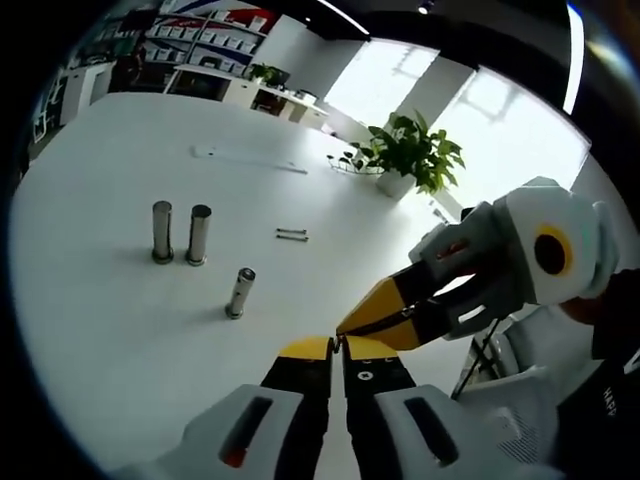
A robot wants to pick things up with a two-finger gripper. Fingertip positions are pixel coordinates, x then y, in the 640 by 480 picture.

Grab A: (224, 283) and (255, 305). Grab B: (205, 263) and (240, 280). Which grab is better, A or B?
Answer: A

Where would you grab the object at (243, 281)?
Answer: [[220, 286], [258, 302]]

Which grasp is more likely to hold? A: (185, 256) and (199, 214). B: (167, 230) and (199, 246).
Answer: A

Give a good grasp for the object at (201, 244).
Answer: [[179, 232], [217, 237]]

